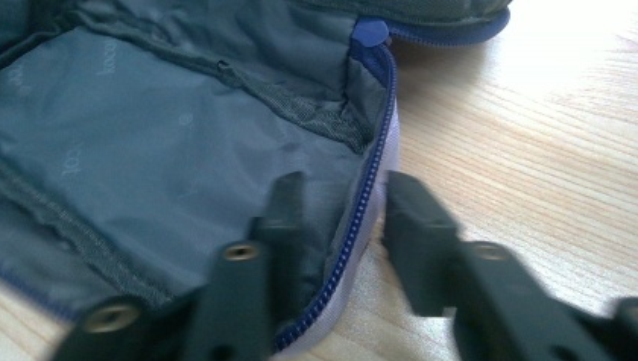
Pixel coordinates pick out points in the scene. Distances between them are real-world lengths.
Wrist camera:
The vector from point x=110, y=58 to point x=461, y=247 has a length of 18.9 cm.
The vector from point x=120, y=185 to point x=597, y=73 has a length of 21.1 cm.
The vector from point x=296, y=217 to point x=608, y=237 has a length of 11.2 cm.
